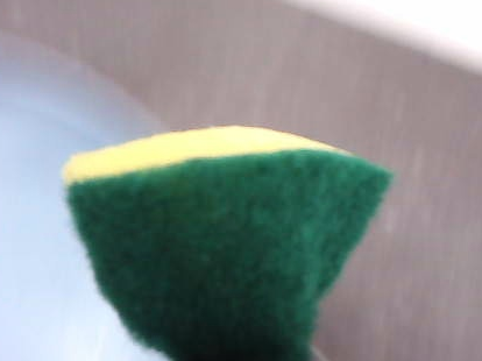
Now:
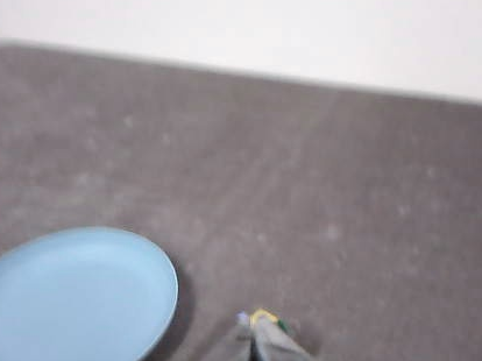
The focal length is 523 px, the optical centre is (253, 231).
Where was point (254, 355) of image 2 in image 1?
on the gripper
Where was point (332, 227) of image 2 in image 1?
hidden
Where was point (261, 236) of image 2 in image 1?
hidden
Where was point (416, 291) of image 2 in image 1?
[415, 337]
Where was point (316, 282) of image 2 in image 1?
hidden
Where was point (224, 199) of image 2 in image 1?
hidden
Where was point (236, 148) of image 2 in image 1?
[178, 89]
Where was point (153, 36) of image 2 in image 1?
out of view
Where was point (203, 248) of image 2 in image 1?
hidden
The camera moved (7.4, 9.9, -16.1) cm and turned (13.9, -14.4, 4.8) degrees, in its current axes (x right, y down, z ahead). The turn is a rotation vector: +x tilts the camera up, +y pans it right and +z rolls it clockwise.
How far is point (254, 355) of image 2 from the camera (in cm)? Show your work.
Match in image 1: it moves with the camera, so can't triangulate
Depth by eye ≈ 11.3 cm
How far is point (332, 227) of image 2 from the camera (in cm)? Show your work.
Match in image 1: hidden, so can't triangulate
Depth by eye ≈ 55.8 cm
